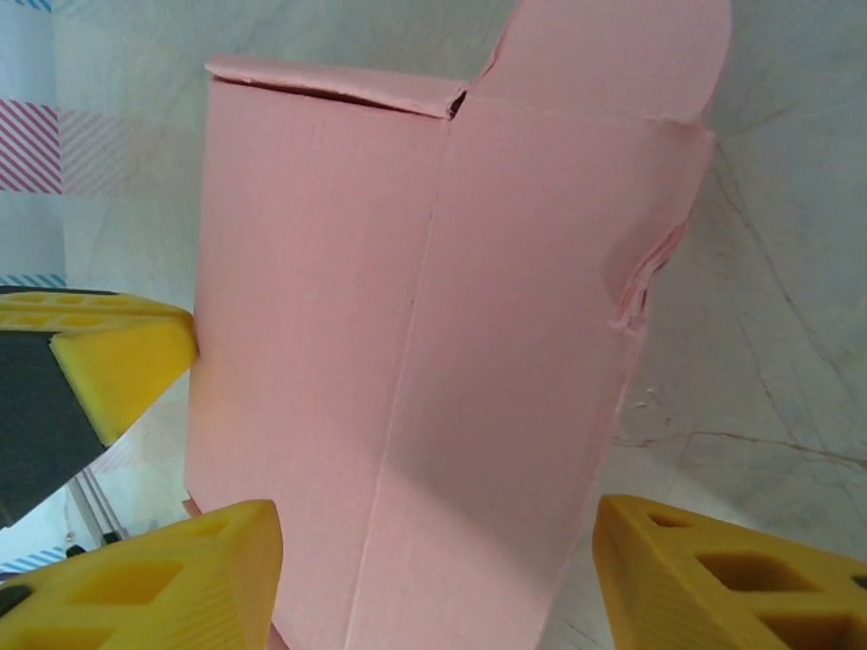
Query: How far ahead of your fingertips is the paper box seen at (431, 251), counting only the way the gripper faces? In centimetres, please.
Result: 2.5 cm
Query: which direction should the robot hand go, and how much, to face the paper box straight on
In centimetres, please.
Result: 0.1 cm left and 4.2 cm up
